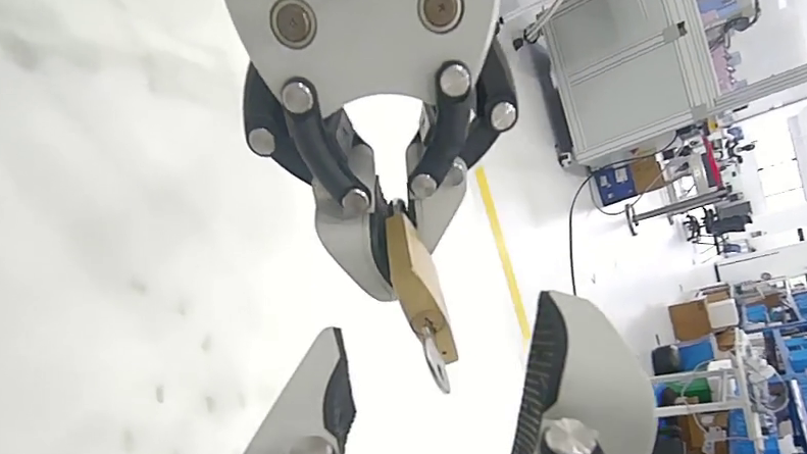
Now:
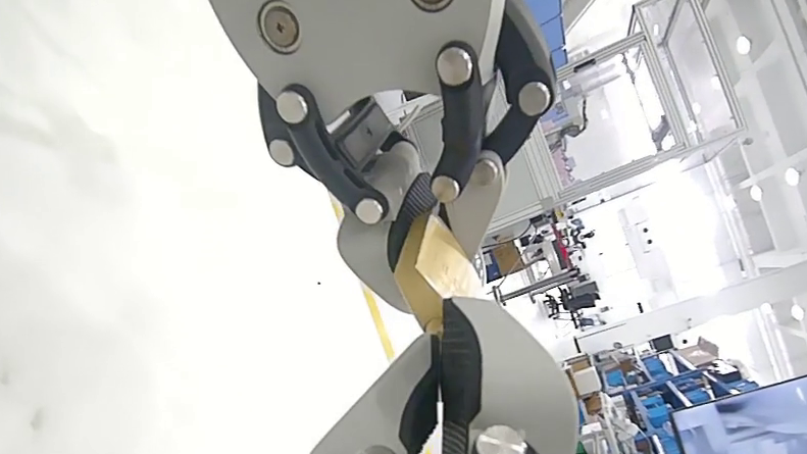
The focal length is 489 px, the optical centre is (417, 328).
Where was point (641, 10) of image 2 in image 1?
out of view
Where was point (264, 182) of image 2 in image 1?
[390, 116]
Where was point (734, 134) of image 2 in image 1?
out of view
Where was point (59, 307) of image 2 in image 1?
[219, 249]
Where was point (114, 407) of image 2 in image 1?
[263, 333]
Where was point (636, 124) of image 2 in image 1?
out of view
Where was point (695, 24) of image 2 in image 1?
out of view
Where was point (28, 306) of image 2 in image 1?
[196, 249]
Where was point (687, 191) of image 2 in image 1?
out of view
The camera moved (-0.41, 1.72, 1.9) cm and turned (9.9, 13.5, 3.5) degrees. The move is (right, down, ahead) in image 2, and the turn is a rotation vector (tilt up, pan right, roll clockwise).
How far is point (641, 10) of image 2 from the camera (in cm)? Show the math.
Match in image 1: out of view, so can't triangulate
Estimated depth ≈ 277.7 cm
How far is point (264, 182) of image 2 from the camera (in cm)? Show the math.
Match in image 1: (390, 116)
Lens distortion: small
Without the rotation = (390, 116) rotated by (-9.9, -13.5, -3.5) degrees = (265, 209)
Disparity in y = 209 − 182 = 27 px
Pixels from centre = 209 − 328 = -119 px
Depth = (focal length × move down − pixels from centre × move ahead) ÷ disparity = (489 × 1.72 − (-119) × 1.9) ÷ 27 = (841.08 − (-226.1)) ÷ 27 = 1067.18 ÷ 27 = 39.5 cm
